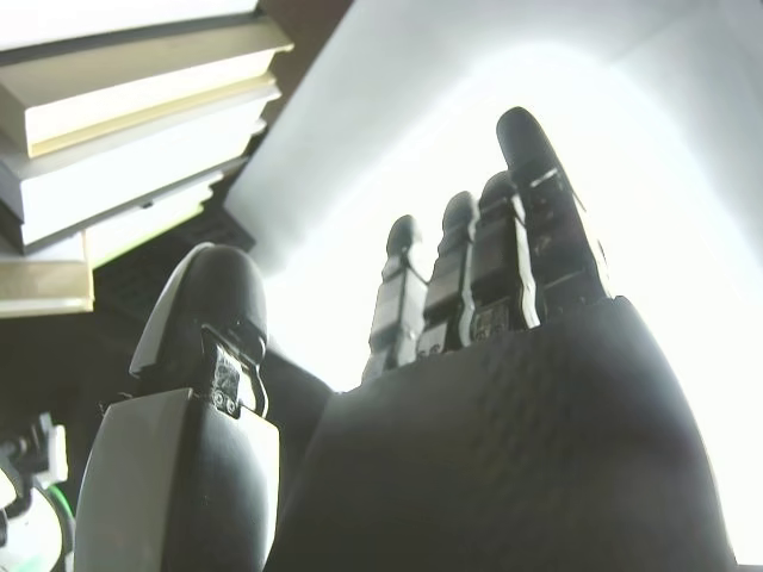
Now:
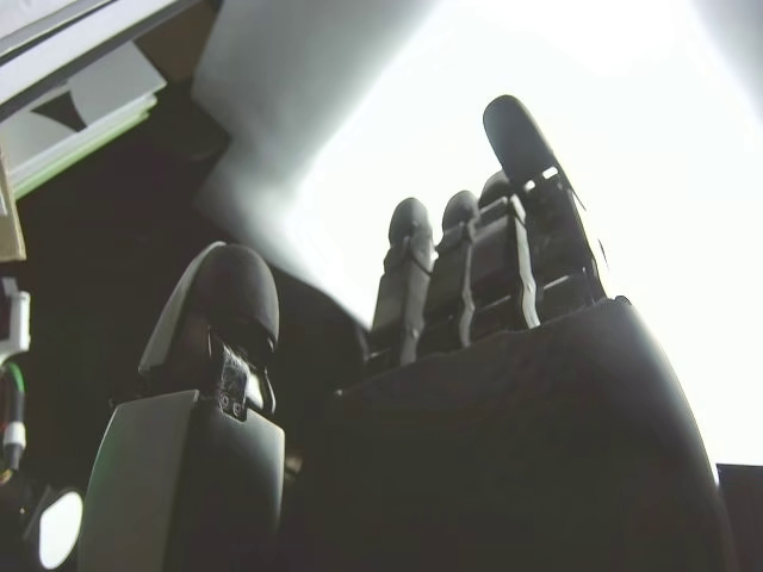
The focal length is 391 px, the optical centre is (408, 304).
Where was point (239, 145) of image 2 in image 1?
[263, 251]
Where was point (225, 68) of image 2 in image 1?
[261, 192]
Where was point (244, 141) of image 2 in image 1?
[269, 248]
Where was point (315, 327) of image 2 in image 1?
[312, 416]
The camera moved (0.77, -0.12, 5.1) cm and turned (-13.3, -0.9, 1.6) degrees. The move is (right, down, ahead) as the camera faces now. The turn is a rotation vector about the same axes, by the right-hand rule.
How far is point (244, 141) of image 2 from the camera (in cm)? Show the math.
In image 1: (269, 248)
Lens distortion: small
With the camera's turn undone = (269, 248) rotated by (13.3, 0.9, -1.6) degrees = (265, 155)
Disparity in x = 265 - 244 = 21 px
Pixels from centre = 265 - 408 = -143 px
Depth = (focal length * move right - pixels from centre * move ahead) / disparity = (391 * 0.77 - (-143) * 5.1) / 21 = (301.07 - (-729.3)) / 21 = 1030.37 / 21 = 49.1 cm
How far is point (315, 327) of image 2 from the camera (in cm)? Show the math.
In image 1: (312, 416)
Lens distortion: small
With the camera's turn undone = (312, 416) rotated by (13.3, 0.9, -1.6) degrees = (324, 325)
Disparity in x = 324 - 315 = 9 px, too small to triangulate
Estimated depth: about 75.3 cm
